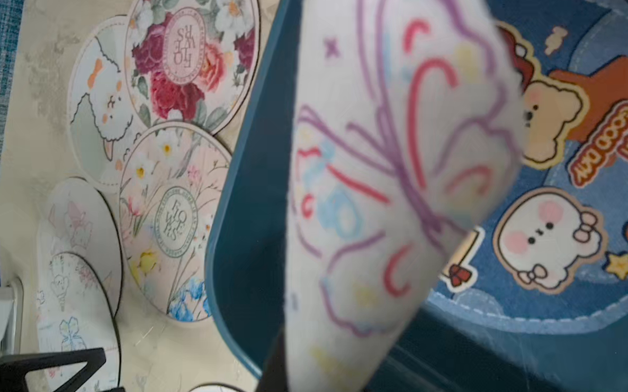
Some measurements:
**Question:** camera to the point at (507, 204) distance pls
[m]
**Answer:** about 0.206 meters

**Question:** Depth to the point at (497, 258), please. [m]
**Answer:** about 0.212 meters

**Question:** Which of the blue coaster seen at (608, 160) or the point at (223, 371) is the shorter distance from the camera?
**Answer:** the blue coaster seen at (608, 160)

**Question:** Distance, the point at (599, 359) to the blue coaster seen at (608, 160), in m?
**Answer:** about 0.097 meters

**Question:** From this vantage point, how far off is the point at (230, 181), in m?
**Answer:** about 0.218 meters

**Question:** How far does the point at (574, 381) lie from the point of view of this shot, in m?
**Answer:** about 0.206 meters

**Question:** Measured from the camera, is the point at (82, 129) farther than the point at (599, 359)?
**Answer:** yes

